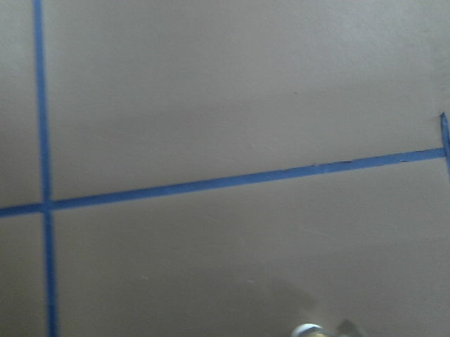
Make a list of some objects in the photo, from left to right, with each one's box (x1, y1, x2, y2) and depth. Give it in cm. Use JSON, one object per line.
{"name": "blue tape", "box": [0, 204, 44, 218], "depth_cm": 32.1}
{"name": "blue tape", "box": [33, 0, 58, 337], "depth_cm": 32.6}
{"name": "blue tape", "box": [53, 148, 444, 210], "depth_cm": 32.7}

